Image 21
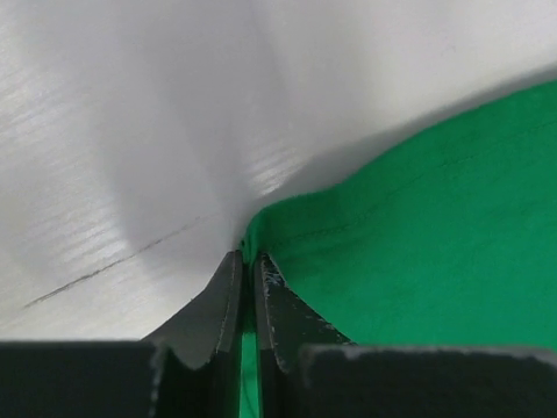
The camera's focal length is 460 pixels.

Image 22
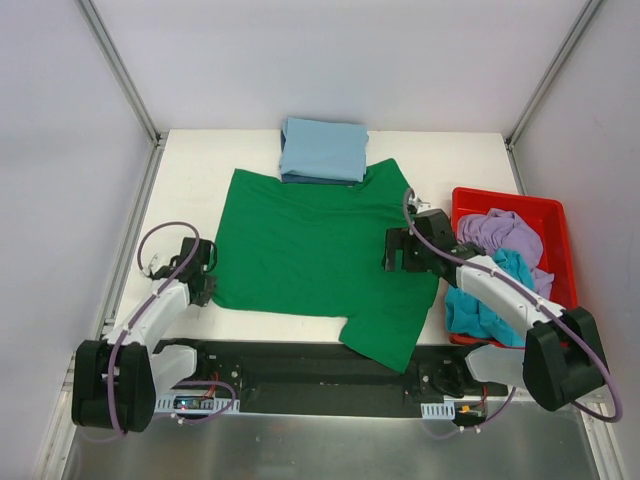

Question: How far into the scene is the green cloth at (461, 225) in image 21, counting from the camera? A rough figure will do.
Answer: ~0.16 m

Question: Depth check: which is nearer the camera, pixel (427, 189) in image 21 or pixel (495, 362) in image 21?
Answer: pixel (495, 362) in image 21

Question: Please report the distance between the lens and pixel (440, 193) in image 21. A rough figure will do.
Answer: ~0.15 m

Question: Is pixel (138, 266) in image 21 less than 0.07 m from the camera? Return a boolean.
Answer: false

